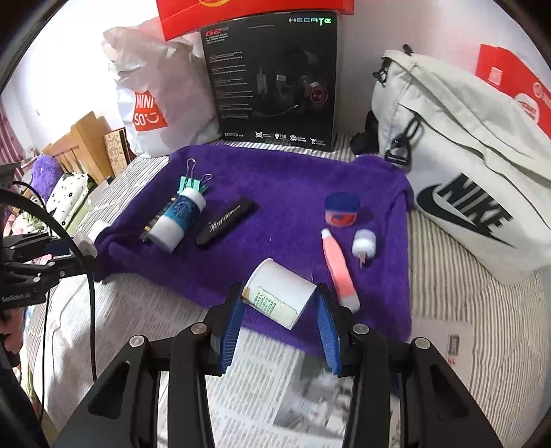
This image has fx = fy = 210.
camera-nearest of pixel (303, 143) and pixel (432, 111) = pixel (432, 111)
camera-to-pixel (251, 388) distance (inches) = 6
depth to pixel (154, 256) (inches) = 9
